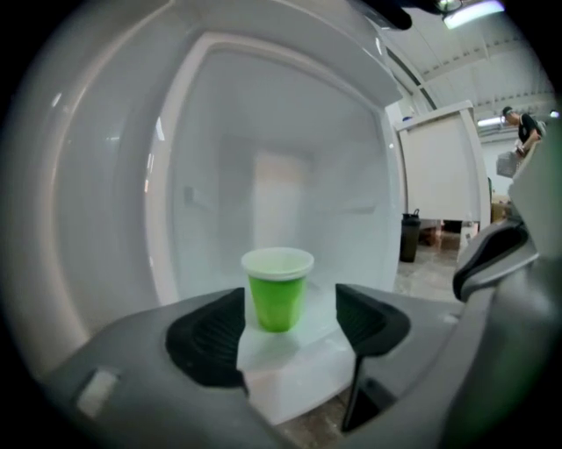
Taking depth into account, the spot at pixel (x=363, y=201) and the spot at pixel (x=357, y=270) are 4.2 inches apart.
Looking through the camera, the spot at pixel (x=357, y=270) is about 7.4 inches away.
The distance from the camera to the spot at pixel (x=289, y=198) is 9.8 inches.
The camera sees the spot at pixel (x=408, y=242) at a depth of 16.5 inches.
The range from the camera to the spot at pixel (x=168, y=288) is 2.4 inches.
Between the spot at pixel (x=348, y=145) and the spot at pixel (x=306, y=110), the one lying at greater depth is the spot at pixel (x=348, y=145).
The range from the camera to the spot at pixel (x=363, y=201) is 7.0 inches.
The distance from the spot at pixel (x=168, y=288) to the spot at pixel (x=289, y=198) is 8.7 inches.
